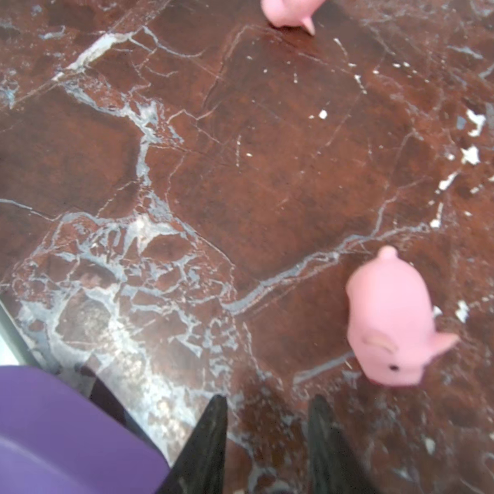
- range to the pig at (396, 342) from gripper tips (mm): 53
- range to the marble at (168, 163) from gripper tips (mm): 118
